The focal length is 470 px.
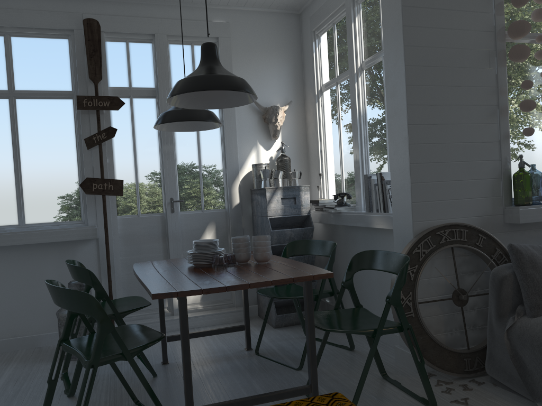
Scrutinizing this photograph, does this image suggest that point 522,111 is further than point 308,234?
No

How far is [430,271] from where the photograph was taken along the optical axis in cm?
362

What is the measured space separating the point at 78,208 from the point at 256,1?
3.08 meters

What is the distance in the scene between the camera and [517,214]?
3.70 m

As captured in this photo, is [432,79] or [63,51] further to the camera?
[63,51]

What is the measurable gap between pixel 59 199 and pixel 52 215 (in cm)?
19

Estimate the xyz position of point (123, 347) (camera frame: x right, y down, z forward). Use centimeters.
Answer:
(-84, 78, 269)

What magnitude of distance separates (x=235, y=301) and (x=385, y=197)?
7.86ft

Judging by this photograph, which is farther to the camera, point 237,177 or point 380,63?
point 237,177

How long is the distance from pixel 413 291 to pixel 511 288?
0.65 meters

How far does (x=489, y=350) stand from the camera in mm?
3357

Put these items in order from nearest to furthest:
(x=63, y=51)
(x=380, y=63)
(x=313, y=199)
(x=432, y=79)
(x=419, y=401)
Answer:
(x=419, y=401) → (x=432, y=79) → (x=380, y=63) → (x=63, y=51) → (x=313, y=199)

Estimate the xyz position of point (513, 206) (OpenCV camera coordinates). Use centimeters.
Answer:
(194, -4, 375)

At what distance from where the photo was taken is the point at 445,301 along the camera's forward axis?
3674 mm

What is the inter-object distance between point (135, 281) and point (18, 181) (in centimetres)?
160

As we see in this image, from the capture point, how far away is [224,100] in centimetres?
365

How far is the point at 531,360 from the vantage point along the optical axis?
2.96m

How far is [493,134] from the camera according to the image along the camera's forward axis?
150 inches

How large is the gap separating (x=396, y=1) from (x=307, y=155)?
8.15 ft

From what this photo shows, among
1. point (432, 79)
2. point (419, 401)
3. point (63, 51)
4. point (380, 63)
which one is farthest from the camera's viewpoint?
point (63, 51)

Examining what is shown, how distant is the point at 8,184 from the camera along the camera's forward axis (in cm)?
486

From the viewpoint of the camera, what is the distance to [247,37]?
5.57 meters

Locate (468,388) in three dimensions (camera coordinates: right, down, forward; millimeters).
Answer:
(1369, 1229, 3259)
